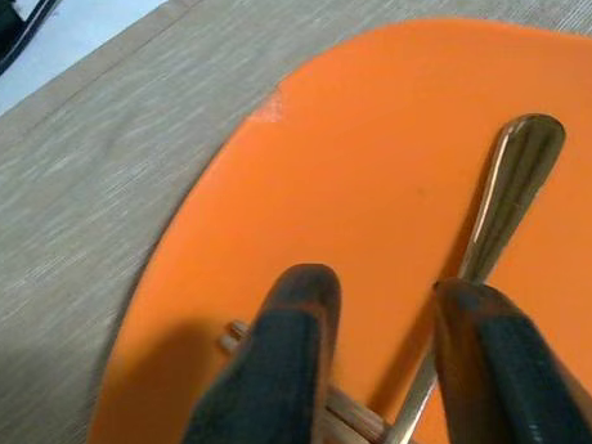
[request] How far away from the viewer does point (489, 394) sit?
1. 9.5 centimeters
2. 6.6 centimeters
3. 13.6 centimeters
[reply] 2.
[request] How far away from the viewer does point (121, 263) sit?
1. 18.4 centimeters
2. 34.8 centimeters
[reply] 1.
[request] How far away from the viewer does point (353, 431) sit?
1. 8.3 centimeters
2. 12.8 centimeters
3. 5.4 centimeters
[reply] 2.
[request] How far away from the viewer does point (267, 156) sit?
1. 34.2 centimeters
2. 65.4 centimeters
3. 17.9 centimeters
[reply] 3.
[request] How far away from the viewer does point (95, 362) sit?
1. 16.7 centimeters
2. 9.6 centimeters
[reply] 1.
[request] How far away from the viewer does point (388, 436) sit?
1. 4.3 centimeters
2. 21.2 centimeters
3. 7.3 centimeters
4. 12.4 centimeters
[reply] 4.
